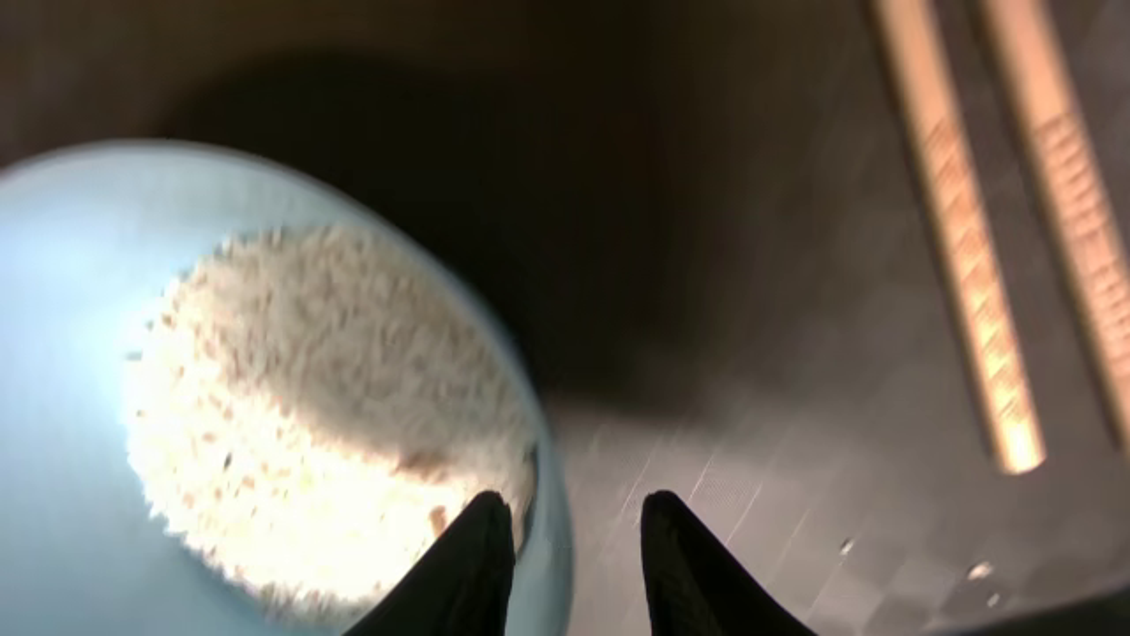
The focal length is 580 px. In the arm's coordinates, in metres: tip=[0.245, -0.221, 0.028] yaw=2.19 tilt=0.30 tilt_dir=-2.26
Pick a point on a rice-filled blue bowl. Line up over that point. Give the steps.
Rice-filled blue bowl: at (83, 573)
Where the gripper would land: (578, 443)
Gap right in the image: about -0.101 m
Gap up in the image: about -0.025 m
Image right, in the arm's axes = (cos(yaw), sin(yaw)) = (cos(2.19), sin(2.19)) = (-0.580, 0.814)
Image up, in the arm's axes = (-sin(yaw), cos(yaw)) = (-0.814, -0.580)
Move = gap right * image right + gap up * image up = -0.101 * (-0.580, 0.814) + (-0.025) * (-0.814, -0.580) = (0.079, -0.068) m
Goal = tip + move = (0.245, -0.221) + (0.079, -0.068) = (0.324, -0.289) m
Length of the move = sqrt(0.079^2 + (-0.068)^2) = 0.104 m
Lined up before the move (within 0.02 m)? 0.104 >= 0.02, so no
